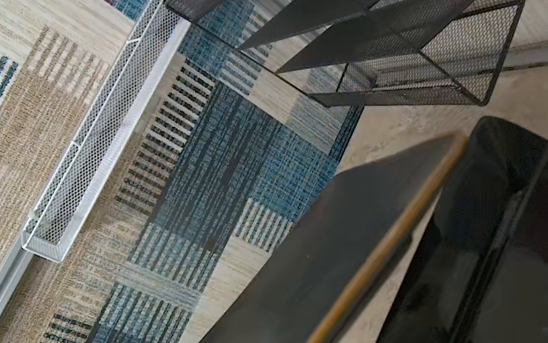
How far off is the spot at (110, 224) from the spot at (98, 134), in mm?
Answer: 140
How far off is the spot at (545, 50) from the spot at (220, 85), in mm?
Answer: 489
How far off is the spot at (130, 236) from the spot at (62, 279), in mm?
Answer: 115
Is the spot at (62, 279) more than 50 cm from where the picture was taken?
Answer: Yes.
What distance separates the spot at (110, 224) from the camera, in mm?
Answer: 736
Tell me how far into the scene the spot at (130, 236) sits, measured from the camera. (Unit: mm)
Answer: 749
